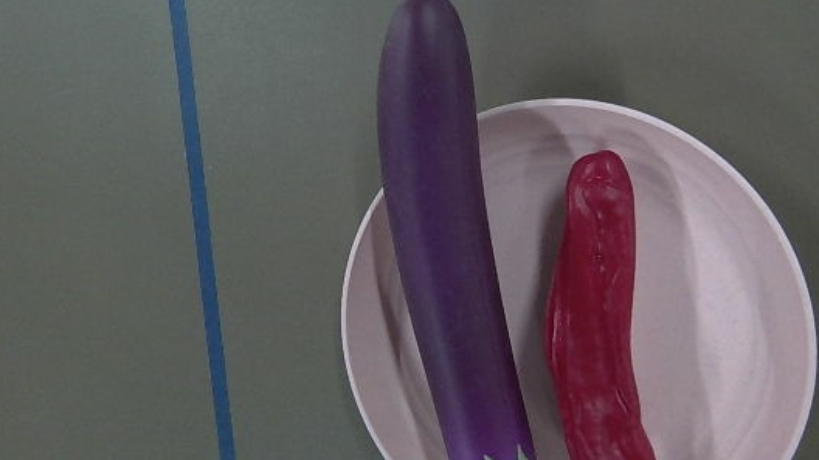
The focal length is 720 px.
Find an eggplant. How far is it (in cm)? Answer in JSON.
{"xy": [427, 104], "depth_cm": 27.2}
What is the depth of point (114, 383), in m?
0.424
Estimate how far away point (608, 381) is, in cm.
28.5
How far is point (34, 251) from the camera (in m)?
0.440
